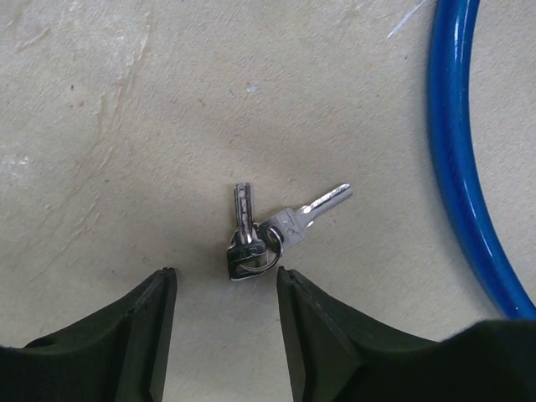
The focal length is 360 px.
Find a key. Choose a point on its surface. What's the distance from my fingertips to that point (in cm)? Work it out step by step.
Where the fingertips would meet: at (227, 270), depth: about 14.8 cm
Key: at (291, 222), depth: about 15.1 cm
Ahead = object depth - fingertip depth = 15.1 - 14.8 = 0.3 cm
Right of the fingertips: about 2.6 cm
Down from the fingertips: about -1.9 cm
Straight-line distance = sqrt(ahead^2 + right^2 + down^2) = sqrt(0.3^2 + 2.6^2 + (-1.9)^2) = 3.2 cm
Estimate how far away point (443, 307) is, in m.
0.169
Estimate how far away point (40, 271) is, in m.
0.153
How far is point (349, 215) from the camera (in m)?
0.152
